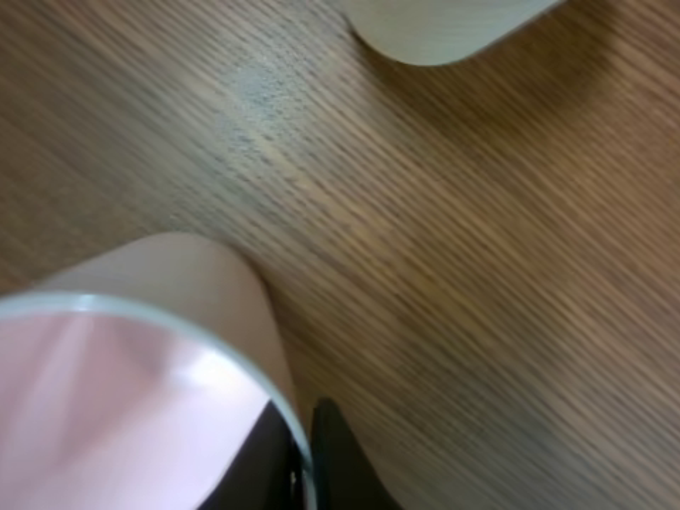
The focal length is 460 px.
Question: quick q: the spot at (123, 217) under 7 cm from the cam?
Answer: no

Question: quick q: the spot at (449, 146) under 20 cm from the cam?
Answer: yes

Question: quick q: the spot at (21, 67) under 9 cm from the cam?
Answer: no

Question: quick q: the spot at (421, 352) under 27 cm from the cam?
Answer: yes

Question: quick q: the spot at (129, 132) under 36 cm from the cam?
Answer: yes

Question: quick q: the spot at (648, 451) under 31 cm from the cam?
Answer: yes

